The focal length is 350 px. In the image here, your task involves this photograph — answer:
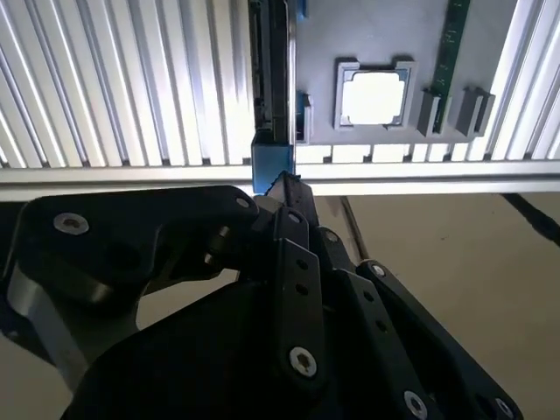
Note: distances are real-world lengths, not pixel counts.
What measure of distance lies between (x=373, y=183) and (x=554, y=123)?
171 millimetres

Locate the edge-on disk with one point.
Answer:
[272,79]

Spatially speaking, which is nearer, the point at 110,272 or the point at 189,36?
the point at 110,272

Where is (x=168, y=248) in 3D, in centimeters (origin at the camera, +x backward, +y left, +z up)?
(-9.4, 3.0, -1.1)

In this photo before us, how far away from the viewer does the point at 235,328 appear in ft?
0.25

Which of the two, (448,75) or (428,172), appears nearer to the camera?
(448,75)

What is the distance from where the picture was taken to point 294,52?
0.15m

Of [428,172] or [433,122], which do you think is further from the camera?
[428,172]

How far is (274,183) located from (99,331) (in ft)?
0.35

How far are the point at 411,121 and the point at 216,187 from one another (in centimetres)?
25.3

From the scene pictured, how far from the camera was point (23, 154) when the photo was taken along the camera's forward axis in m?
0.35

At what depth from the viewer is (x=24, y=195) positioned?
365 mm

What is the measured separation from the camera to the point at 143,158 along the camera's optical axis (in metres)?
0.35

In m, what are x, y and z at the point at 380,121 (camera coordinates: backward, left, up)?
(-0.301, -0.088, 0.076)

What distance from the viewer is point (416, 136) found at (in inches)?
12.53

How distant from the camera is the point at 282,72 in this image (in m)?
0.15

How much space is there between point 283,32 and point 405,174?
9.73 inches

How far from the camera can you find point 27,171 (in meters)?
0.35
